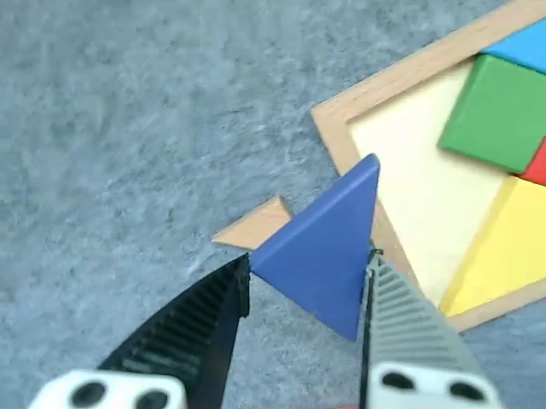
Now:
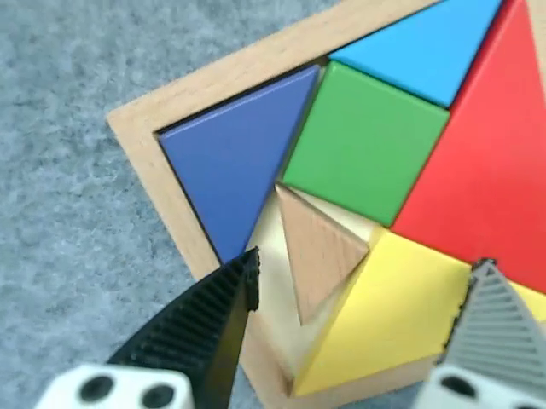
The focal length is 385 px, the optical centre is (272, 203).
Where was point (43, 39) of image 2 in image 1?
[258, 60]
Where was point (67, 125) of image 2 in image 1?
[271, 124]
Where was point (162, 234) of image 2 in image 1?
hidden
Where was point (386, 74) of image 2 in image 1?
[525, 63]
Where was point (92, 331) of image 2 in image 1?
hidden
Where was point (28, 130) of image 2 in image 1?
[241, 131]
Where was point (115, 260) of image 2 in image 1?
hidden
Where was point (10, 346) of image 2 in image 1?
hidden
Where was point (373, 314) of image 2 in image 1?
[510, 249]
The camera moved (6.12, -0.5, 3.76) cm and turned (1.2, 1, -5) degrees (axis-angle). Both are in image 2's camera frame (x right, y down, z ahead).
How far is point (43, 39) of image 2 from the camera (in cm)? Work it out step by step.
Match in image 1: (258, 60)
Lens distortion: small
Corrected for the turn = (258, 60) rotated by (-1.2, -1, 5) degrees = (263, 68)
Parallax in x = 263 - 43 = 220 px
Pixels from centre = 263 - 272 = -9 px
Depth = (focal length * move right - pixels from centre * move ahead) / parallax = (385 * 6.12 - (-9) * 3.76) / 220 = (2356.2 - (-33.84)) / 220 = 2390.04 / 220 = 10.9 cm
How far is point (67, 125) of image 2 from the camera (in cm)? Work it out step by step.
Match in image 1: (271, 124)
Lens distortion: small
Corrected for the turn = (271, 124) rotated by (-1.2, -1, 5) degrees = (271, 132)
Parallax in x = 271 - 67 = 204 px
Pixels from centre = 271 - 272 = -1 px
Depth = (focal length * move right - pixels from centre * move ahead) / parallax = (385 * 6.12 - (-1) * 3.76) / 204 = (2356.2 - (-3.76)) / 204 = 2359.96 / 204 = 11.6 cm
